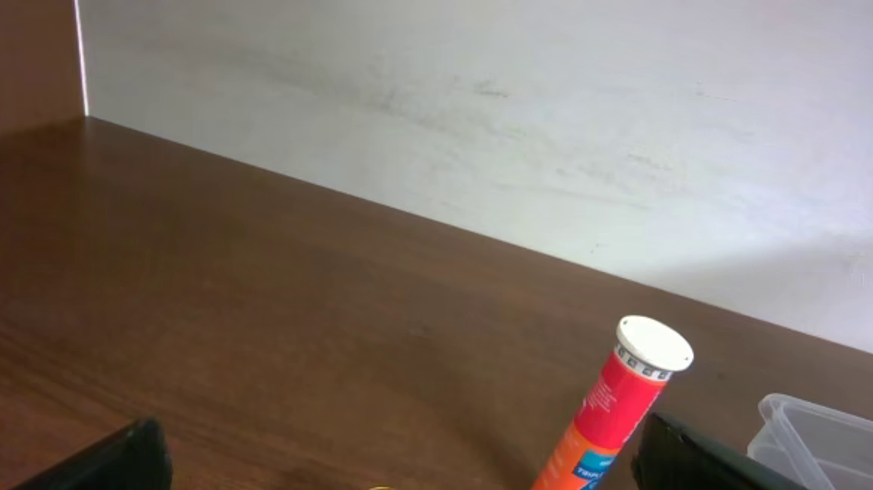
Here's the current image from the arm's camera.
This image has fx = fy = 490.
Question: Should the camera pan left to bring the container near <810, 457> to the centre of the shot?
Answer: No

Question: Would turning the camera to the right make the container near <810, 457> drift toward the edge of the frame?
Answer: No

